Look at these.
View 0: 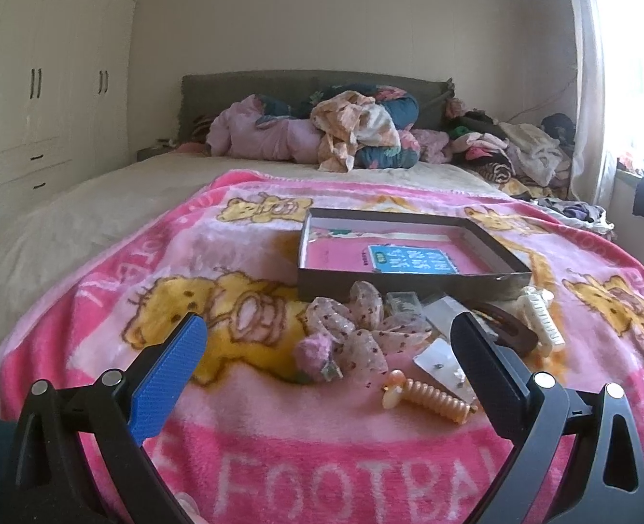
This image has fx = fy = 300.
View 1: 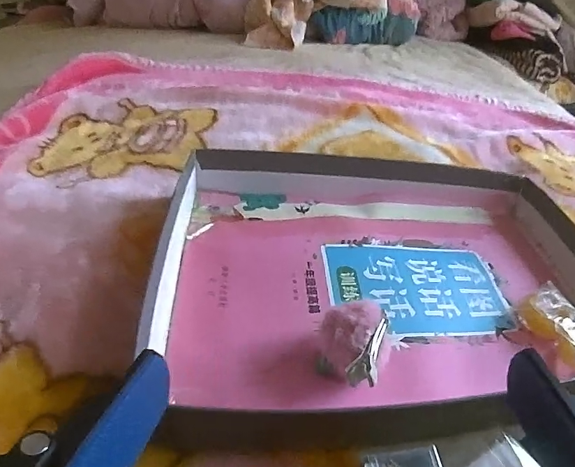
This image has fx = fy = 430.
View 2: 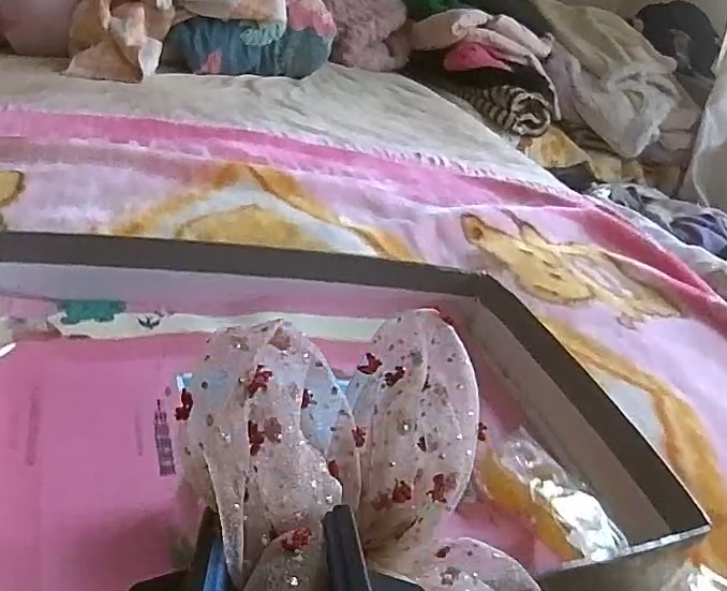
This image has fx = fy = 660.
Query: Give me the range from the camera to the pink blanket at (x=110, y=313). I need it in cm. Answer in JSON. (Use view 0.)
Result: {"answer_cm": 26.0}
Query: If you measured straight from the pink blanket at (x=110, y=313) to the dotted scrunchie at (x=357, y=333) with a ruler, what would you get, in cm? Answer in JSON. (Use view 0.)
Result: {"answer_cm": 25.7}
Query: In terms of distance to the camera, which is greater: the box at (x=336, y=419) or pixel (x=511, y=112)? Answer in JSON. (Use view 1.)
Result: {"answer": "pixel (x=511, y=112)"}
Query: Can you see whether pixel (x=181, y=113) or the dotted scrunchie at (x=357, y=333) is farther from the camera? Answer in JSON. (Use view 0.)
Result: {"answer": "pixel (x=181, y=113)"}
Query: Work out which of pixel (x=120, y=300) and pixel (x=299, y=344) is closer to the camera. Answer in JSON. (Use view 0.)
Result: {"answer": "pixel (x=299, y=344)"}
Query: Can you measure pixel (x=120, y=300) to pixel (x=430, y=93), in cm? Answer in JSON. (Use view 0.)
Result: {"answer_cm": 230.1}
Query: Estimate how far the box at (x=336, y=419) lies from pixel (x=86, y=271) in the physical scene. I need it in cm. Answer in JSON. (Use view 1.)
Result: {"answer_cm": 18.9}
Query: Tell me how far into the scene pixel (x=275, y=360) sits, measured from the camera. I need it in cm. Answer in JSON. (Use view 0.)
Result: {"answer_cm": 24.2}
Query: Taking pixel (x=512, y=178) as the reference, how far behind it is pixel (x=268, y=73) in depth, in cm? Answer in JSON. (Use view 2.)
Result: {"answer_cm": 29.9}
